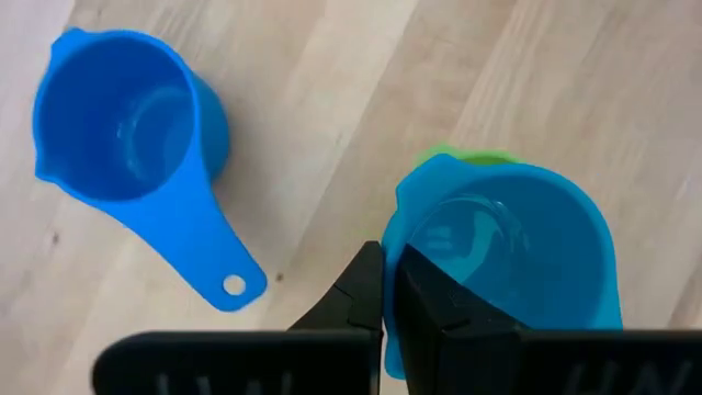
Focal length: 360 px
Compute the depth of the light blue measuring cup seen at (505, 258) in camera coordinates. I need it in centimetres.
12.8 centimetres.
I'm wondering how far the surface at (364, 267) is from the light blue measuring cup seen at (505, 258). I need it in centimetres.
I'd say 6.6 centimetres.
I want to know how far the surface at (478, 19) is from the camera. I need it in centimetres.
Roughly 19.0 centimetres from the viewpoint.
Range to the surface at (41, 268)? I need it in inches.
The surface at (41, 268) sits about 8.1 inches away.
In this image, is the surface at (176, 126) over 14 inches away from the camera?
nope
